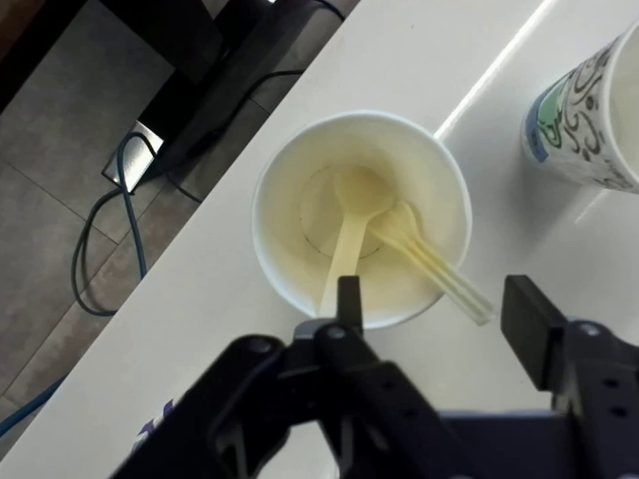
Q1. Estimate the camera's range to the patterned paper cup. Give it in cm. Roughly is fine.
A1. Roughly 20 cm.

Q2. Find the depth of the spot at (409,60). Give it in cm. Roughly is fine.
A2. Roughly 29 cm.

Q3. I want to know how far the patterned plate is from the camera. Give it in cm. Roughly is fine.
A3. No patterned plate in this image.

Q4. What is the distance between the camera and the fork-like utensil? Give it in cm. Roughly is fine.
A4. Roughly 20 cm.

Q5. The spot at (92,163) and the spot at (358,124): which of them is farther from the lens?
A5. The spot at (92,163).

